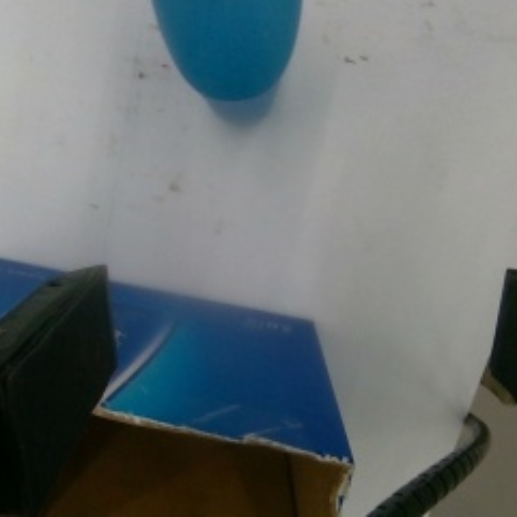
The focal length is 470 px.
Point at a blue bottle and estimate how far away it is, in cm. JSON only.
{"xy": [229, 37], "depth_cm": 15.1}
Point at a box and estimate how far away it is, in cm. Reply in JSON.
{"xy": [194, 423], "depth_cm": 19.0}
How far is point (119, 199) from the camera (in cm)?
32.9
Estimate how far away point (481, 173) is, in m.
0.328
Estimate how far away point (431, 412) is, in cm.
37.1
